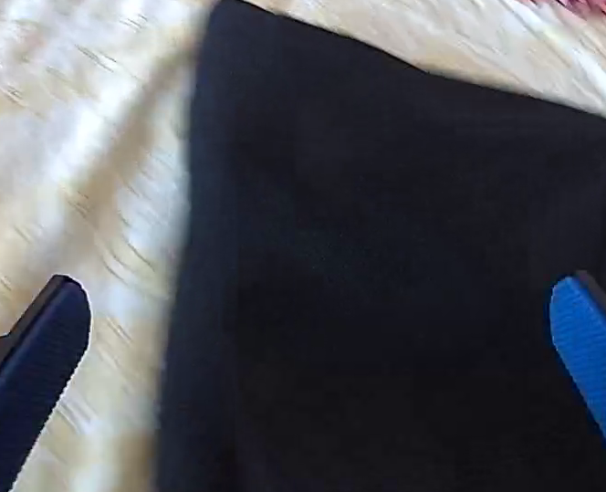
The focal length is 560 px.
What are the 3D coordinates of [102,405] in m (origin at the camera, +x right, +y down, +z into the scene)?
(-0.054, 0.046, 0.144)

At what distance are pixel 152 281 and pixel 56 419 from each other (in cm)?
5.4

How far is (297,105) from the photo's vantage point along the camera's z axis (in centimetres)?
20.5

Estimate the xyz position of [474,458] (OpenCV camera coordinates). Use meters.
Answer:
(0.052, 0.069, 0.163)

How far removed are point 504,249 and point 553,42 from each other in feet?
0.833

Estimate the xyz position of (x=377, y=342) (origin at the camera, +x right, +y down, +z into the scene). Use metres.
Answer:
(0.023, 0.031, 0.176)

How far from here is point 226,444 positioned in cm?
14.8

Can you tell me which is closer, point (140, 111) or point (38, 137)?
point (38, 137)

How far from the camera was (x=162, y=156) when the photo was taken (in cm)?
20.1

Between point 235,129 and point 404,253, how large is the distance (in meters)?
0.073

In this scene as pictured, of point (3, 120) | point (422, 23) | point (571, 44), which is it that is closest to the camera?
point (3, 120)

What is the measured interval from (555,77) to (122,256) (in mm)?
305

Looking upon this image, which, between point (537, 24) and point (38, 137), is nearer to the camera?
point (38, 137)

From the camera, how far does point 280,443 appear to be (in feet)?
0.504

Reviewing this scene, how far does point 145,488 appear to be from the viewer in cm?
13.5

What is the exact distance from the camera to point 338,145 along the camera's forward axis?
200mm

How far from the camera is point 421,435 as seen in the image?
0.165 meters

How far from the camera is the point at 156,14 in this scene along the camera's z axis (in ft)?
0.815

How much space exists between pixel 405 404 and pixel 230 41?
15.3 cm

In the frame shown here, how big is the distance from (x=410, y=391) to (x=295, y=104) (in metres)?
0.111

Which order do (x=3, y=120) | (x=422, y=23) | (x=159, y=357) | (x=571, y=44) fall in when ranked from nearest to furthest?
(x=159, y=357), (x=3, y=120), (x=422, y=23), (x=571, y=44)

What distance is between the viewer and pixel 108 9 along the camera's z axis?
242mm

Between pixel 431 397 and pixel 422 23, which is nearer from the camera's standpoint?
pixel 431 397
